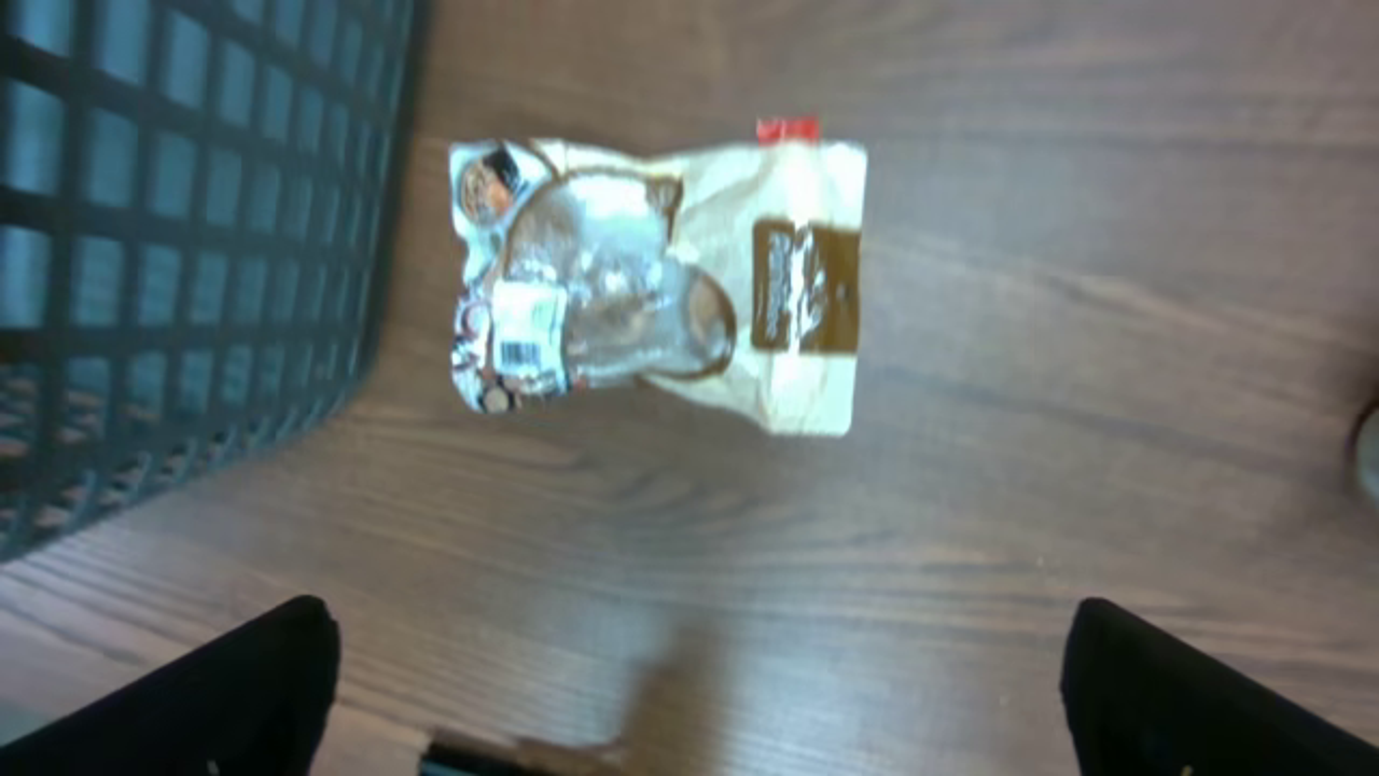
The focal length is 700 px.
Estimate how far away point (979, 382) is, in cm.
38.9
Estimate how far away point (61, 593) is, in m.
0.456
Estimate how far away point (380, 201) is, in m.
0.368
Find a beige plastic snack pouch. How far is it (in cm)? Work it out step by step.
Position in the image: (662, 268)
Endpoints: (466, 287), (858, 287)
Span in the image = 858 - 466 = 392 px
Actual span: about 21.5 cm
Depth = focal length * actual span / span in the image = 700 * 21.5 / 392 = 38.4 cm
